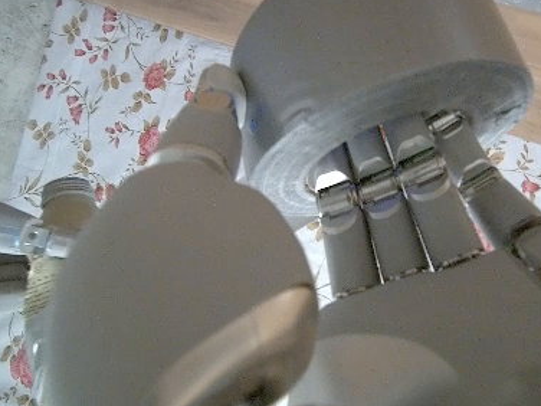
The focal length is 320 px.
From where this photo was taken, how far away is point (20,131) (cm)? 74.0
From where this photo was taken, how far away is point (131,42) (cm)? 66.7
From where this photo was taken, how far away is point (51,134) (cm)? 71.1
From where this photo was taken, how far away is point (91,166) (cm)? 67.7
From where this photo was taken, how far away is point (112,151) (cm)? 66.5
From where this photo was taken, how far away is point (131,36) (cm)? 66.8
Would you say point (115,35) sits under 30 cm away from the camera? No
How distant is point (131,36) from point (20,131) (cm)? 28.3
